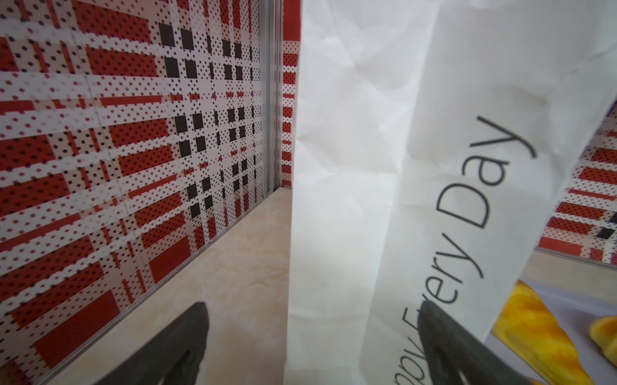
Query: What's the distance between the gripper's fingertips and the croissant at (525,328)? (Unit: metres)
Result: 0.270 m
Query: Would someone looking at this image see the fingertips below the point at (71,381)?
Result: No
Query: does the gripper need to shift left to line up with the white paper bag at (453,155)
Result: No
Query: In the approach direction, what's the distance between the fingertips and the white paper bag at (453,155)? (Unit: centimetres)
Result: 1.4 cm
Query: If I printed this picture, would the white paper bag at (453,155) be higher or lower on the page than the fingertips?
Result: Higher
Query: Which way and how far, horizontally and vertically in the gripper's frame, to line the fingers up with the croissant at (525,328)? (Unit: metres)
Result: Right 0.222 m; down 0.133 m
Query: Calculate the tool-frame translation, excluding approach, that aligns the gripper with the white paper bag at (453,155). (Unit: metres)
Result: Right 0.052 m; up 0.063 m
